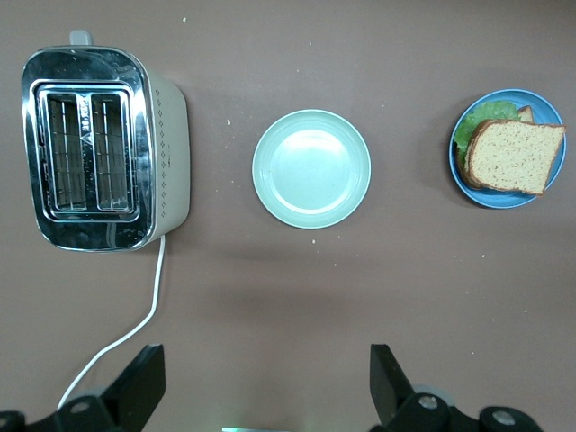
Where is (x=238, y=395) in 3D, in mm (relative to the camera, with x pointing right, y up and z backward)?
(-103, -342, -674)

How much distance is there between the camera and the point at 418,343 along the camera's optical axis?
66.2cm

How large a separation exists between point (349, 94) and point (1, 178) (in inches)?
24.46

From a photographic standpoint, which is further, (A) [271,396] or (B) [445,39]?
(A) [271,396]

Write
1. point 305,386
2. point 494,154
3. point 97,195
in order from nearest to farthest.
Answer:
point 97,195, point 494,154, point 305,386

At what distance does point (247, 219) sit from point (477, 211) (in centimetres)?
41.4

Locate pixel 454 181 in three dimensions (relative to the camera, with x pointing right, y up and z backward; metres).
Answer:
(0.289, 0.068, -0.616)

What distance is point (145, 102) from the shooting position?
1.359 feet

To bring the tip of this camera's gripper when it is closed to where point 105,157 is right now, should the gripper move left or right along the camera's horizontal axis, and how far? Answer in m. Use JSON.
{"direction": "left", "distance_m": 0.227}

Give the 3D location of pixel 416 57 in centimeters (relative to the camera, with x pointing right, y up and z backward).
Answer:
(21.1, 27.4, -58.2)

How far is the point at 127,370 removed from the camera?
0.416 ft

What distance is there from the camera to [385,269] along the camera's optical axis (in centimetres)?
63.8

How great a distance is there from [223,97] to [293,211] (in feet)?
0.74

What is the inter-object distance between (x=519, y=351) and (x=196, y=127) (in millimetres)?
735

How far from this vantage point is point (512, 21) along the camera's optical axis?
0.58m

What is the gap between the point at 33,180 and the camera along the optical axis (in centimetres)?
42.1

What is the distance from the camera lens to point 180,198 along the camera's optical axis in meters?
0.54

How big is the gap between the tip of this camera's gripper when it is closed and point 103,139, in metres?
0.39

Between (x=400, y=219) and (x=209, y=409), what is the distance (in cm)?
51.7

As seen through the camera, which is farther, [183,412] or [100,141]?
[183,412]

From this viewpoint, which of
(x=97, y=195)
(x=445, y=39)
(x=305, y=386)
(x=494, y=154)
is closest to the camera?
(x=97, y=195)

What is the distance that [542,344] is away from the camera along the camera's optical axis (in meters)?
0.67

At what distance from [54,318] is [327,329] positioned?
50.9 cm

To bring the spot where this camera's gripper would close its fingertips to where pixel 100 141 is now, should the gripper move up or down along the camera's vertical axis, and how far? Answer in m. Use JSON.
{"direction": "up", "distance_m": 0.160}

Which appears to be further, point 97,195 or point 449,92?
point 449,92

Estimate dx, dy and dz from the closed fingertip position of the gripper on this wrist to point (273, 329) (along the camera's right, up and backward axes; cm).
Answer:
(-2.3, -14.4, -48.9)

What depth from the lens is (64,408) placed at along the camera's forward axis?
104mm
